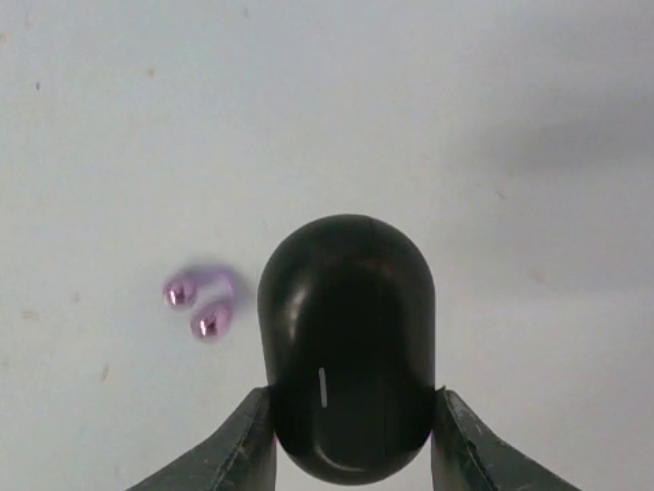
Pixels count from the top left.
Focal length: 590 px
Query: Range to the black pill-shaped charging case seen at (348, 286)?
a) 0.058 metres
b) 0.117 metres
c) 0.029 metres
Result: b) 0.117 metres
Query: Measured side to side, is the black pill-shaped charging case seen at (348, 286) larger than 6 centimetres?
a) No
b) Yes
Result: a) No
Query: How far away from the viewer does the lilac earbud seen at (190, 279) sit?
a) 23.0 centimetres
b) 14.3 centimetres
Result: a) 23.0 centimetres
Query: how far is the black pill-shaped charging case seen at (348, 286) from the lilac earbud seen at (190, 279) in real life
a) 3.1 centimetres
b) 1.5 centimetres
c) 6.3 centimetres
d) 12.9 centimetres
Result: d) 12.9 centimetres
